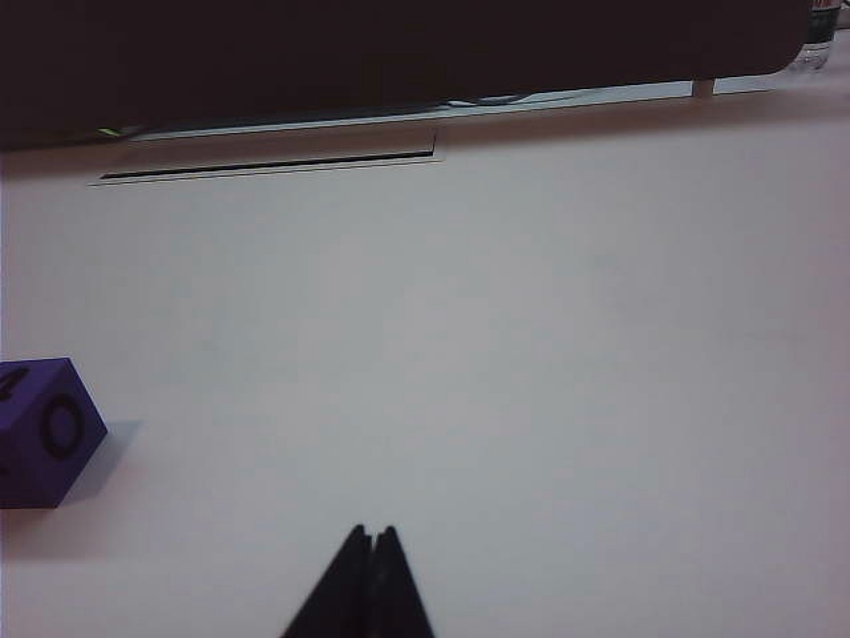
In this image, how far are the gripper's fingertips from the purple block?
A. 24.8 cm
B. 17.5 cm

A. 24.8 cm

